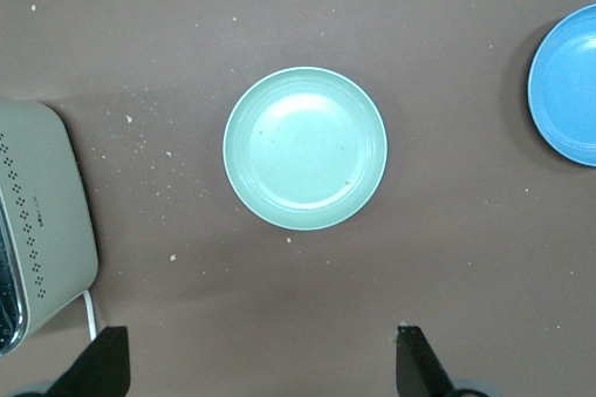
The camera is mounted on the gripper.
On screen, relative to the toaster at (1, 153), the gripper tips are lower.
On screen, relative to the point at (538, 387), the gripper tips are higher.
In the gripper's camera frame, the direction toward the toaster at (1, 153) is up.
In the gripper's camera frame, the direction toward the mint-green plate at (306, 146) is up.
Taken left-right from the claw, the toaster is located 0.262 m left.
